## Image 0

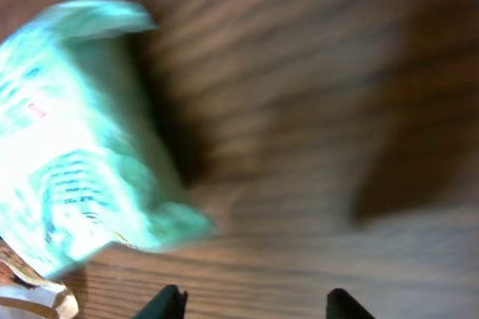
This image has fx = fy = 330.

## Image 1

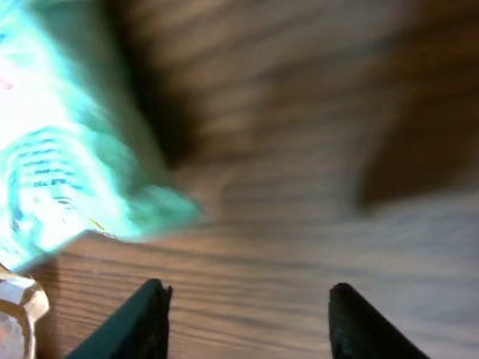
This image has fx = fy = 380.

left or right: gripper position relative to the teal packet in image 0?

Right.

